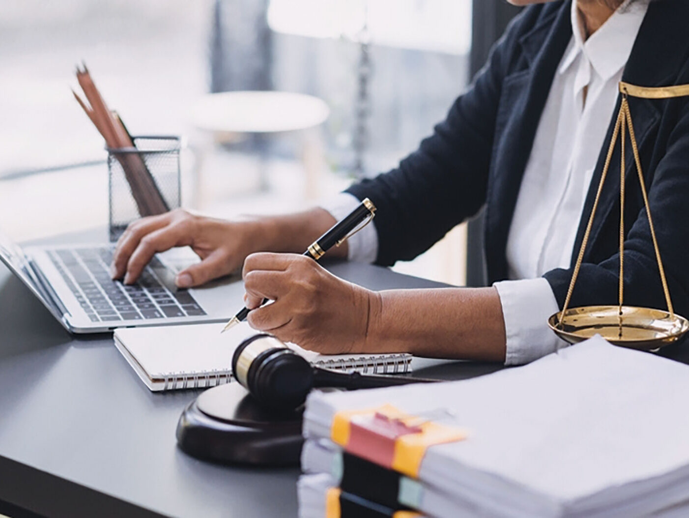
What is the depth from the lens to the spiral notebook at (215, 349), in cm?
126.8
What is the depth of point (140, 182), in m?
1.75
